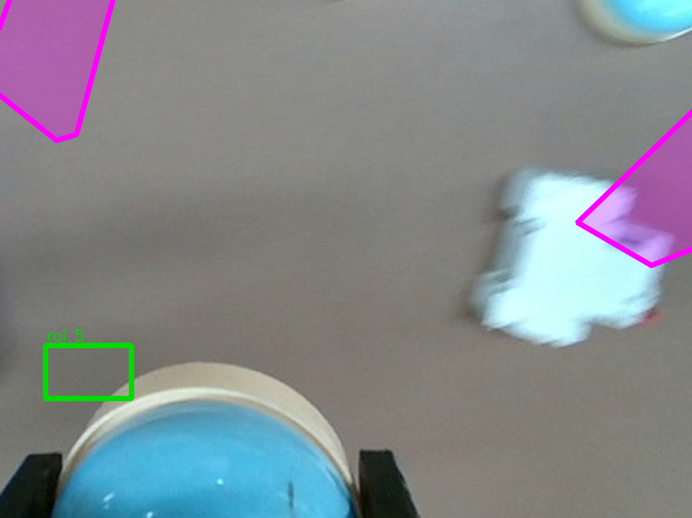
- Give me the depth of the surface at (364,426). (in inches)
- 16.1 in
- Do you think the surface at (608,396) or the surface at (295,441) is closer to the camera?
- the surface at (295,441)
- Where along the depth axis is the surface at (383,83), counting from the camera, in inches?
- 14.3 in
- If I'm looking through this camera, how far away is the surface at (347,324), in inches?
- 15.5 in
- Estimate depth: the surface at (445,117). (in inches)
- 14.5 in
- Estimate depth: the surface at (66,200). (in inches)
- 14.6 in
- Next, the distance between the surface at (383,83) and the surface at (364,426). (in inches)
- 7.3 in
